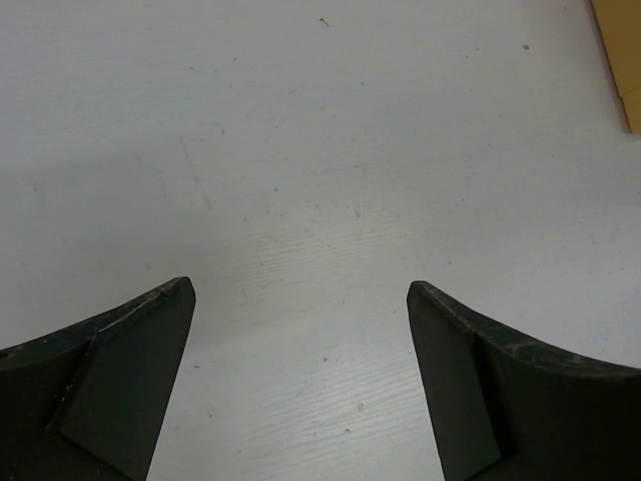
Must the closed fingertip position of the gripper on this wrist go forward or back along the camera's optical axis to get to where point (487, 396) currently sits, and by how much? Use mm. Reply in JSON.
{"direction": "back", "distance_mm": 67}

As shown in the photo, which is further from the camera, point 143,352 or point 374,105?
point 374,105

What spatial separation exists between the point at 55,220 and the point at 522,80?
1.399ft

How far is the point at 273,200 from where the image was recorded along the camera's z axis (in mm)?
313

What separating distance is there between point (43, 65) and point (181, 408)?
0.913 feet

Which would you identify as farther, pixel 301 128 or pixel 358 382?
pixel 301 128

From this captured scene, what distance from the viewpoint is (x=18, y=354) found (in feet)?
0.252

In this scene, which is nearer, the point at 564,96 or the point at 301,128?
the point at 301,128

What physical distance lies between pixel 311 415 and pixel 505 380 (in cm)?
24.1

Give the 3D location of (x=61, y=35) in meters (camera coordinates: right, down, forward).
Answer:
(-0.197, -0.164, 0.305)

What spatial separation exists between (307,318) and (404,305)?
0.261 feet

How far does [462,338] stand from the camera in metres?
0.095

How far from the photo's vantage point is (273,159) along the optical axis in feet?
1.047

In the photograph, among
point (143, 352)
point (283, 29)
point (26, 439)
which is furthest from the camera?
point (283, 29)

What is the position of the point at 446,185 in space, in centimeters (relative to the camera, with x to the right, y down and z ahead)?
(11.7, -5.1, 34.4)

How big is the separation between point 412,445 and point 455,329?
24.3 cm

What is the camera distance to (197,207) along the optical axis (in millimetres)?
301

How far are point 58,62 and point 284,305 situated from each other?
0.841 feet

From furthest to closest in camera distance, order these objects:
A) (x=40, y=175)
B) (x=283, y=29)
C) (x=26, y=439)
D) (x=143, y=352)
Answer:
1. (x=283, y=29)
2. (x=40, y=175)
3. (x=143, y=352)
4. (x=26, y=439)

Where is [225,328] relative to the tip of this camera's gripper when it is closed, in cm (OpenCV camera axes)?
(-5.9, 4.5, 14.1)

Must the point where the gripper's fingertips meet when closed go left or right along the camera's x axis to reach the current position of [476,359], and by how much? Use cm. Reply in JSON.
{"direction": "right", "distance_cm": 4.2}

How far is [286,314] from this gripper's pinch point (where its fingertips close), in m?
0.156

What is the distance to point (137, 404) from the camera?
0.105 meters

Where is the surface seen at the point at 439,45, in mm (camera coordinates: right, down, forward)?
(119, -188, 368)

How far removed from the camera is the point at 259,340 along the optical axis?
293mm

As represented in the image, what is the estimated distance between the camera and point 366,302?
313 millimetres

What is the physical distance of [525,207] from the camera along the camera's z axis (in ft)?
1.164
